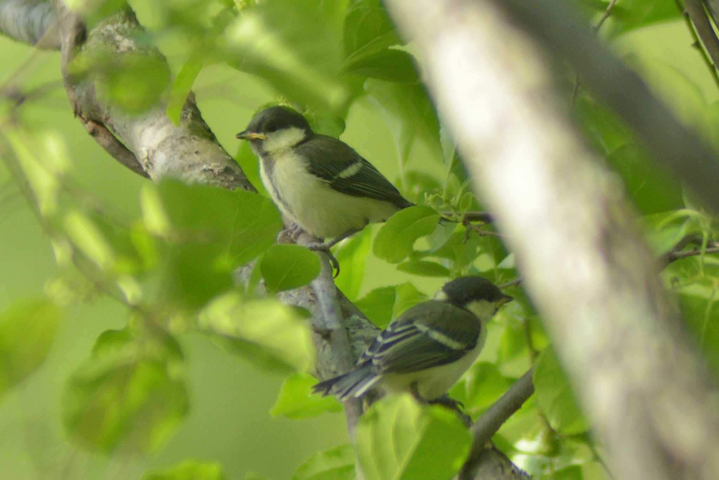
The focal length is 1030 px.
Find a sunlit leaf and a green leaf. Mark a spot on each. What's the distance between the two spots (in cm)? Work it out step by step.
Sunlit leaf: pixel (126, 394), depth ~ 44.5 cm
Green leaf: pixel (209, 239), depth ~ 46.8 cm
Difference across the image ~ 7.4 cm
Depth difference = 46.8 - 44.5 = 2.3 cm
Distance = sqrt(difference across the image**2 + depth difference**2) = sqrt(7.4**2 + 2.3**2) = 7.7 cm
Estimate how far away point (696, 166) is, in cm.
34.2
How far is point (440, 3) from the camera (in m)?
0.36
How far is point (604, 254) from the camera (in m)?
0.35
